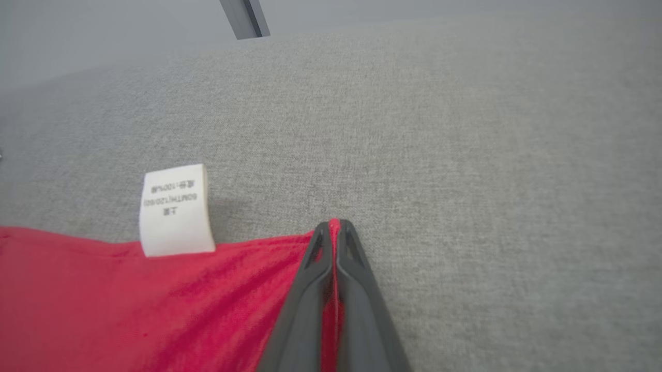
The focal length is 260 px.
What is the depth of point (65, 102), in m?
0.206
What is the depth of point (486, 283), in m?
0.075
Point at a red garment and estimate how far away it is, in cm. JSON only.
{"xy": [114, 310], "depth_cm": 8.7}
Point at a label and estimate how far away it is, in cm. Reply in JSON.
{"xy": [176, 231], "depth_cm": 8.9}
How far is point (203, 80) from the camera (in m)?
0.178
